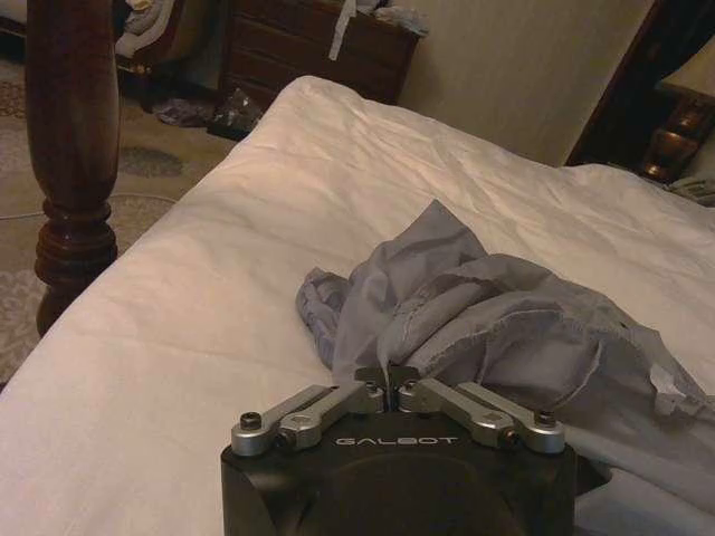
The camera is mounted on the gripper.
Say which is nearer to the lens: pixel (162, 170) or pixel (563, 48).
A: pixel (563, 48)
B: pixel (162, 170)
B: pixel (162, 170)
Say which is nearer to the lens: pixel (593, 192) or pixel (53, 284).
A: pixel (53, 284)
B: pixel (593, 192)
A: pixel (53, 284)
Say which is nearer to the lens: pixel (491, 116) or pixel (83, 114).
A: pixel (83, 114)
B: pixel (491, 116)
A: pixel (83, 114)
Depth estimate for pixel (560, 19), please.
A: 3.18 m
B: 1.96 m
C: 1.21 m
A: 3.18 m
Taking depth into account, what's the distance between pixel (560, 19) and pixel (491, 116)?
A: 1.21 m
B: 1.83 m
C: 0.80 m
C: 0.80 m
How far are pixel (162, 170) and pixel (83, 114) from each other?
A: 1.70 m
B: 2.81 m
C: 1.02 m
D: 0.62 m
A: 1.70 m
